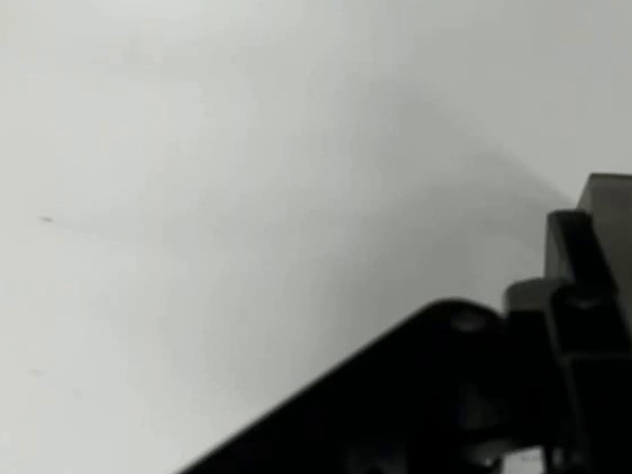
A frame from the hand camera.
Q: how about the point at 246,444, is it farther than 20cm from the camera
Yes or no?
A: no
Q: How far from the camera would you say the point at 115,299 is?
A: 19.7cm
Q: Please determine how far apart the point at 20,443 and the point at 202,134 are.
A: 7.9cm
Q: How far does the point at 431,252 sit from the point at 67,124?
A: 9.6cm
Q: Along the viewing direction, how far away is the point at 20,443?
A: 18.8cm
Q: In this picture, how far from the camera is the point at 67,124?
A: 21.7cm
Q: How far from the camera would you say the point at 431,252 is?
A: 19.2cm
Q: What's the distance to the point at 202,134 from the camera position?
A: 21.1cm
